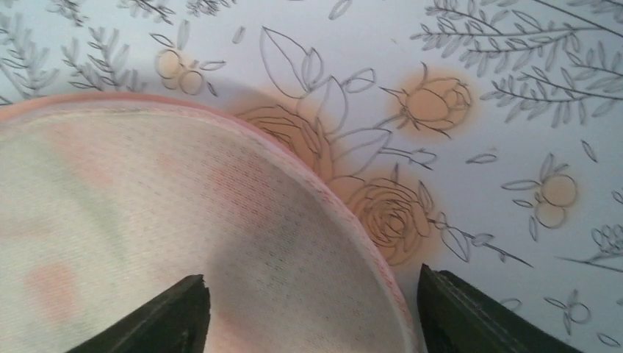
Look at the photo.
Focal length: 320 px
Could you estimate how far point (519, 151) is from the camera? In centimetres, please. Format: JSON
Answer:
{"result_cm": 9.4}
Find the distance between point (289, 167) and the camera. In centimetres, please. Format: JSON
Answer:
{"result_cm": 9.5}
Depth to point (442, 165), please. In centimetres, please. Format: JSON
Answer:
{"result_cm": 9.6}
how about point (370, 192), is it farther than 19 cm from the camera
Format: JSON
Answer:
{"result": false}
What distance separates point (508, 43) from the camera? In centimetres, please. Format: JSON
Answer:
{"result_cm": 9.4}
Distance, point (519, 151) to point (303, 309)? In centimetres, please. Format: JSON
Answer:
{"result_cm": 8.2}
